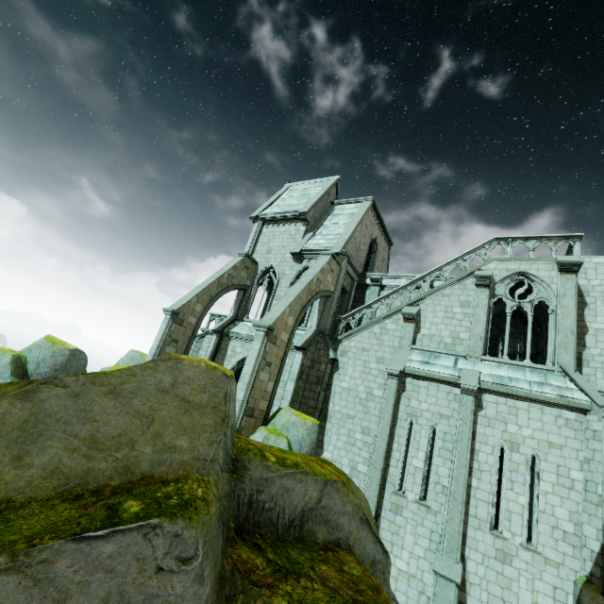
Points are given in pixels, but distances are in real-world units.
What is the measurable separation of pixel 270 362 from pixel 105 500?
33.2 feet

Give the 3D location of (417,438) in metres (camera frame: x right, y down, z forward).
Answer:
(5.03, 5.93, 13.14)

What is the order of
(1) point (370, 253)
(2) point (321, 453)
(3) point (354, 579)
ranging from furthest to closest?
(1) point (370, 253) > (2) point (321, 453) > (3) point (354, 579)

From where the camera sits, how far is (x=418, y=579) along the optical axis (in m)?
11.2

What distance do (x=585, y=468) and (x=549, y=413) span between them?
6.11ft

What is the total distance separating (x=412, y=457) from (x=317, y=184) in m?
21.3

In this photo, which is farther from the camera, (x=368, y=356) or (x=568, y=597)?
(x=368, y=356)

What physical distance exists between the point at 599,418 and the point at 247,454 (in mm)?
12362

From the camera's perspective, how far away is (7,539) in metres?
3.08

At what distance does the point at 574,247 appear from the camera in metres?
14.0

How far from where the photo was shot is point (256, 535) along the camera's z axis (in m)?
5.29

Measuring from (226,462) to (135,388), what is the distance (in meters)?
2.06

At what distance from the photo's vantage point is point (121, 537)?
3.36 meters

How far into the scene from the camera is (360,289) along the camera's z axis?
2155 cm

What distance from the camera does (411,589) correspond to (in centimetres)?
1113

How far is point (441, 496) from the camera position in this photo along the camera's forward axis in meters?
12.0

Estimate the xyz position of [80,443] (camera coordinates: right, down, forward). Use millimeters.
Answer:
(-3177, 2026, 4336)

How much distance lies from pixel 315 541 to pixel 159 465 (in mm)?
3410

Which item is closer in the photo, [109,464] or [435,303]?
[109,464]

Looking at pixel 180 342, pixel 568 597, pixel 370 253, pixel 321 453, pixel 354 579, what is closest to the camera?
pixel 354 579

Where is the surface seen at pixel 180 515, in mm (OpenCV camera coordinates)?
(-1516, 2672, 3775)

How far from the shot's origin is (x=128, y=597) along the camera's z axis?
3.19 m

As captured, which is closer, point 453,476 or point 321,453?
point 453,476
